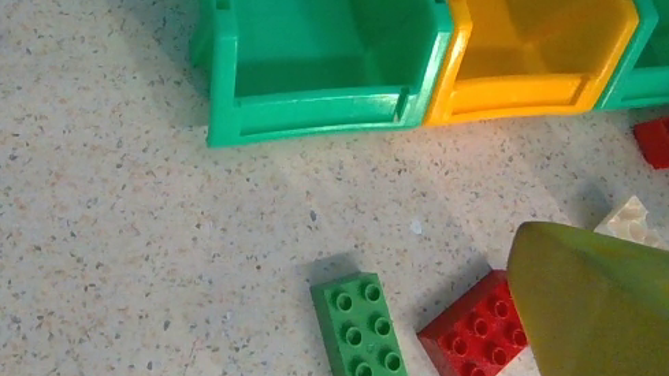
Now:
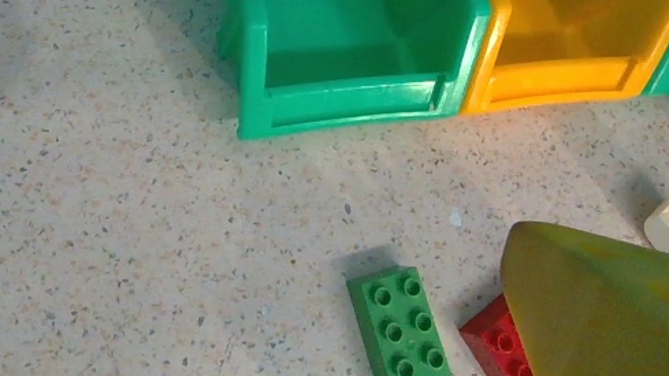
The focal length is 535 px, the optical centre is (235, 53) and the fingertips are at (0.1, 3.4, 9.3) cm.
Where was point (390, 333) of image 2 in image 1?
[350, 337]
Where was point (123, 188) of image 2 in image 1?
[93, 193]
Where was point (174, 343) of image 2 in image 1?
[139, 348]
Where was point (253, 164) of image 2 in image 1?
[222, 171]
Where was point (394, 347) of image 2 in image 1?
[354, 351]
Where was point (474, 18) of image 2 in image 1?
[436, 34]
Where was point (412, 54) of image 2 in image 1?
[378, 66]
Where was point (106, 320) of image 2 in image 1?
[71, 324]
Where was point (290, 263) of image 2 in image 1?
[256, 268]
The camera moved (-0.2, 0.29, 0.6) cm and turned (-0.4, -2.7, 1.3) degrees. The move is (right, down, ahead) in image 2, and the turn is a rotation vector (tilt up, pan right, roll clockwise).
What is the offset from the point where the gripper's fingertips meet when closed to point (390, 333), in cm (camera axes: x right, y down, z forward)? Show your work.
Match in image 1: (350, 337)
Lens distortion: small
Corrected for the turn = (350, 337) rotated by (0.4, 2.7, -1.3) degrees = (383, 333)
Shift in x = 383 - 390 = -7 px, too small to triangulate
Depth ≈ 25.2 cm
Right of the camera = (x - centre x) × depth / focal length = (390 - 235) × 25.2 / 535 = 7.3 cm
Down from the camera = (y - centre y) × depth / focal length = (333 - 53) × 25.2 / 535 = 13.2 cm
Offset = (right, down, depth) - fingertips = (7.3, 13.2, 25.2) - (0.1, 3.4, 9.3) = (7.2, 9.8, 15.9) cm
Between the fingers? no
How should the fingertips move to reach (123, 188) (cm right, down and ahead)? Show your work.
Match in image 1: (93, 193)
Lens distortion: small
Corrected for the turn = (93, 193) rotated by (0.4, 2.7, -1.3) degrees = (123, 190)
Shift in y = 190 - 188 = 2 px, too small to triangulate
Depth ≈ 27.1 cm
Right of the camera = (x - centre x) × depth / focal length = (123 - 235) × 27.1 / 535 = -5.7 cm
Down from the camera = (y - centre y) × depth / focal length = (188 - 53) × 27.1 / 535 = 6.8 cm
Offset = (right, down, depth) - fingertips = (-5.7, 6.8, 27.1) - (0.1, 3.4, 9.3) = (-5.8, 3.4, 17.8) cm
Between the fingers? no
